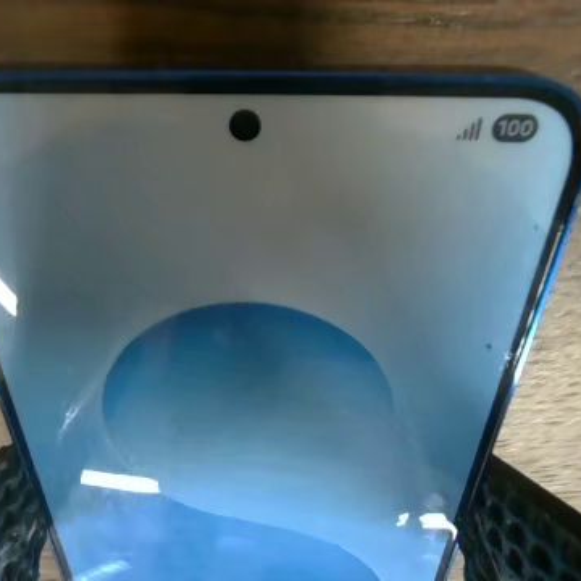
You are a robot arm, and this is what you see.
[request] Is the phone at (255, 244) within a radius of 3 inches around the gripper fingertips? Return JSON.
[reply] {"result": true}
